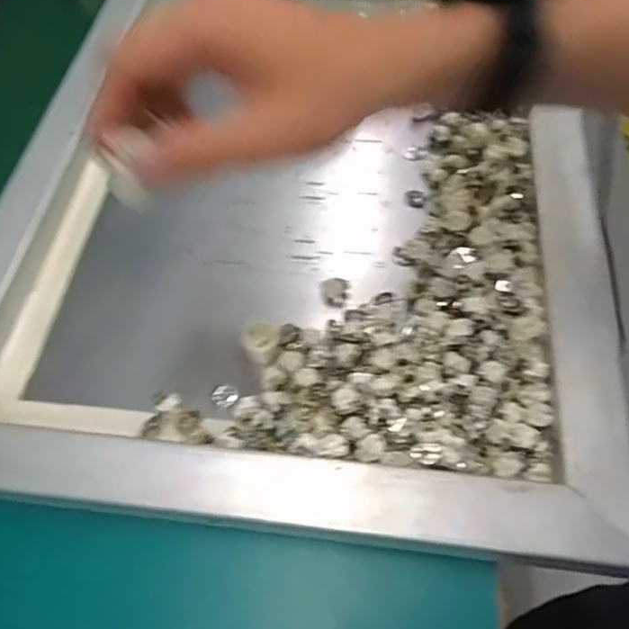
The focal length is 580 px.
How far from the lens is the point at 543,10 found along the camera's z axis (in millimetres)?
257

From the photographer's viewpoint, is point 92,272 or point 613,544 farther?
point 92,272

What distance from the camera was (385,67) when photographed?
0.803 feet

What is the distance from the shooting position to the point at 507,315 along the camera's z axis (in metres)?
0.356

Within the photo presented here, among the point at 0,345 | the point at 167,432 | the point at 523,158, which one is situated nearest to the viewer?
the point at 167,432

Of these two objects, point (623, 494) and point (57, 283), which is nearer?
point (623, 494)

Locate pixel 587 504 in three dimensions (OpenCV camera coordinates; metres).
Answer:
(0.135, 0.095, 0.285)

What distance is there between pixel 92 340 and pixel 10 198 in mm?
121

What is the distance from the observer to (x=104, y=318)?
37.9cm

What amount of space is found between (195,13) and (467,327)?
0.220 m

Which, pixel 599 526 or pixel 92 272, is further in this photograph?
pixel 92 272

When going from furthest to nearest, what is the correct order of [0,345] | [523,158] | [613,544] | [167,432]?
[523,158] → [0,345] → [167,432] → [613,544]

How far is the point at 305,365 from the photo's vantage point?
0.353 m

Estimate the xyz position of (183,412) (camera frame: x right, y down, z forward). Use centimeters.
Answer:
(-7.9, 6.0, 34.3)

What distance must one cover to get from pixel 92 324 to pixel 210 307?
0.256ft

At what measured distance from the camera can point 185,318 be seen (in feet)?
1.306

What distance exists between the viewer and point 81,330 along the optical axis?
1.216ft

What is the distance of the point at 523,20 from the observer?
0.824 feet

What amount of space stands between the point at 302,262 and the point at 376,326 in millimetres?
78

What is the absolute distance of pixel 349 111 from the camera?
0.834 ft

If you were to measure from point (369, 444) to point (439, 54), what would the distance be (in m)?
0.194

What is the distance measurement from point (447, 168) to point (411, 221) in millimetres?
52

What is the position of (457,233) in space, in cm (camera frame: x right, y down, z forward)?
(9.5, -5.3, 39.1)
